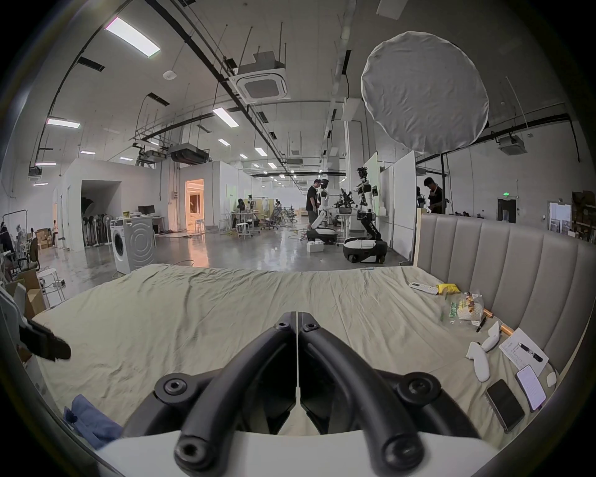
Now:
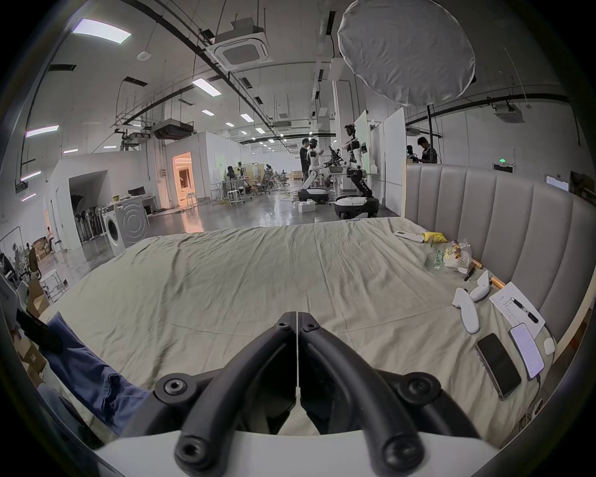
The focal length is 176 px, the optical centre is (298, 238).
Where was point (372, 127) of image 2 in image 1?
[381, 168]
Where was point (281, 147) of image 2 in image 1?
[290, 183]
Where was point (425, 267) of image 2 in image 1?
[441, 322]
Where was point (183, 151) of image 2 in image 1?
[197, 176]
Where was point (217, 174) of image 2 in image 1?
[227, 204]
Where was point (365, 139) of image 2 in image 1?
[375, 182]
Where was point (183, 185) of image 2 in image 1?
[193, 210]
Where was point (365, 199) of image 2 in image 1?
[374, 243]
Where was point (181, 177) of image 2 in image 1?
[191, 202]
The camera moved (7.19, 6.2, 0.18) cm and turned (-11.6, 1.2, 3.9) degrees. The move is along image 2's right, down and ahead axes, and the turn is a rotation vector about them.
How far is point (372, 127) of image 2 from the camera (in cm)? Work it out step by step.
Same point in image 1: (381, 168)
Lens distortion: too large to triangulate
Depth ~ 338.2 cm
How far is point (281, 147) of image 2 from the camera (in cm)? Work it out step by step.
Same point in image 1: (290, 183)
Lens distortion: too large to triangulate
Depth ~ 653.6 cm
